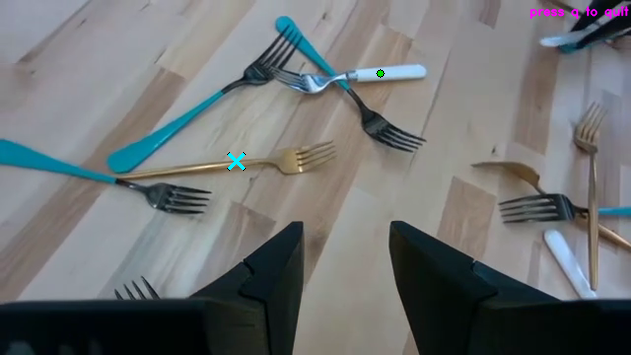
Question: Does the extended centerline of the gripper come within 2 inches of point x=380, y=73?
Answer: Nope

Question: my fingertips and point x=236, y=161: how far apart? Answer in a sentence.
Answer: Right now, point x=236, y=161 is 7.3 inches from the gripper tips.

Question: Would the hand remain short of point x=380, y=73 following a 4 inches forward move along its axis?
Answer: Yep

